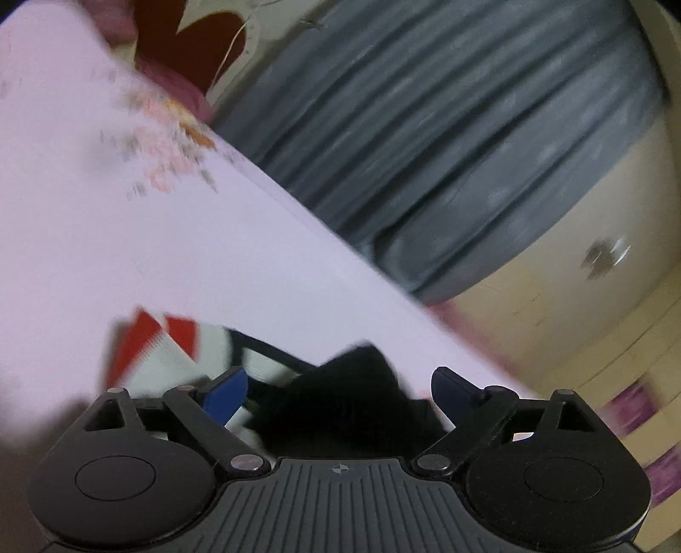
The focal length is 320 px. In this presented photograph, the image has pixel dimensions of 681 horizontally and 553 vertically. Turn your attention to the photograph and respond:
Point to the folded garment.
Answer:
[332,396]

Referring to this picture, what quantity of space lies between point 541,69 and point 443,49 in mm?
533

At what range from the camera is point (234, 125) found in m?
1.185

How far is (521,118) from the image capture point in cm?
121.8

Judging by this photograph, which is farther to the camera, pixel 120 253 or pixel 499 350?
pixel 499 350

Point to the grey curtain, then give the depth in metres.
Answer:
(447, 141), 1.302 metres

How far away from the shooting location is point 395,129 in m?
1.279

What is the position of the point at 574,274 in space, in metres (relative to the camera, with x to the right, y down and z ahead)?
(1.657, -0.178, 1.865)

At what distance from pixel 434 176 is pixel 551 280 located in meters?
1.209

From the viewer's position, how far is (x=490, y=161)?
4.345 feet

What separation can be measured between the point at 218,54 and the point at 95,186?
1354 millimetres

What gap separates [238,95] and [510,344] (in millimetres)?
2339

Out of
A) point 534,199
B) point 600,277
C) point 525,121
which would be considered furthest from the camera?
point 600,277

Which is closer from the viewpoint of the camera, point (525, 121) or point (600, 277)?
point (525, 121)

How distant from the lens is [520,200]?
1.453 meters

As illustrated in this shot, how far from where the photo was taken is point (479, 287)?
5.959ft

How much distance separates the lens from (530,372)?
240.6 centimetres

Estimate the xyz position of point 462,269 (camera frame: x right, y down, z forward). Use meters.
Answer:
(0.630, -0.157, 1.627)

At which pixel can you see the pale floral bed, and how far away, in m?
(178, 238), 0.198 m

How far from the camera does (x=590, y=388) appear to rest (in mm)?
2311
